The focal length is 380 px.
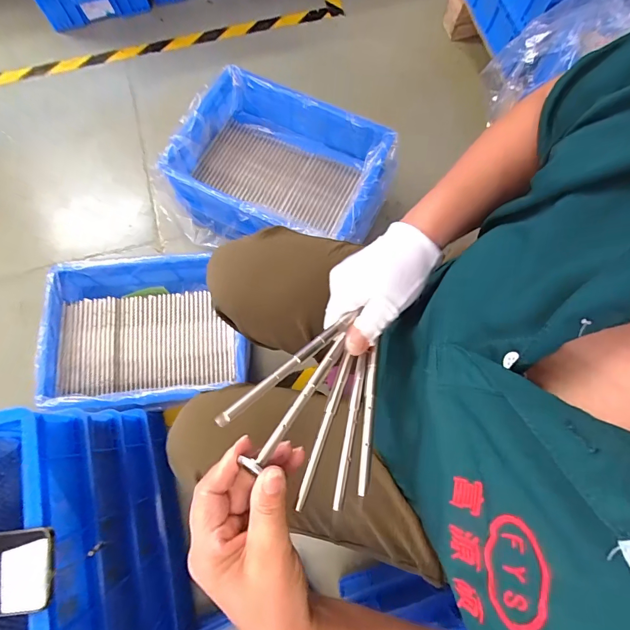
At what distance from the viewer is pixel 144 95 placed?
1036 mm

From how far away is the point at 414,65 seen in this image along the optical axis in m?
1.116

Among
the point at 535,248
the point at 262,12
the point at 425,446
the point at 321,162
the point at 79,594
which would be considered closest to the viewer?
the point at 535,248

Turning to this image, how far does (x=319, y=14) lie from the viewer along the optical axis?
3.627 feet

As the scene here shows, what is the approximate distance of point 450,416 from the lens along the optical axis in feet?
0.786

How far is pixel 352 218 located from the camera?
73.6 centimetres

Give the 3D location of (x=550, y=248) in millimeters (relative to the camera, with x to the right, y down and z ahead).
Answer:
(132, -37, 212)

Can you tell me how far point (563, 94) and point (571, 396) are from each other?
10.25 inches

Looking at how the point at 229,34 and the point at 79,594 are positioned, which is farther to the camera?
the point at 229,34

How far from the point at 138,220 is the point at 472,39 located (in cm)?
109.0

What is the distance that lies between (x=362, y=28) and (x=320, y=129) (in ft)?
1.484

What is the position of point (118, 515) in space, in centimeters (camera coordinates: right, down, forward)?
(-29.7, 30.4, 57.5)

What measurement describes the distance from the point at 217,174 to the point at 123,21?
25.94 inches

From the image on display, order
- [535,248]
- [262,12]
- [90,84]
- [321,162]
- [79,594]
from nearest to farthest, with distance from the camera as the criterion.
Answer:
[535,248] → [79,594] → [321,162] → [90,84] → [262,12]

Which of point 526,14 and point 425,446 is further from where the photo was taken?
point 526,14

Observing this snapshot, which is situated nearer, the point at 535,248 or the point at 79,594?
the point at 535,248

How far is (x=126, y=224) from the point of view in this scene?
3.131ft

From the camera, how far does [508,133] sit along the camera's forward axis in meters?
0.338

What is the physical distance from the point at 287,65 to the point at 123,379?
3.101 ft

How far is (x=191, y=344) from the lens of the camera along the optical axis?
0.817 m

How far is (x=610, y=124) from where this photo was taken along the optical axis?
208 millimetres

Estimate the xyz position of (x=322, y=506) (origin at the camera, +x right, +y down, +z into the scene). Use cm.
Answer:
(0.8, 20.1, 39.9)

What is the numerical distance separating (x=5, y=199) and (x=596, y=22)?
4.251ft
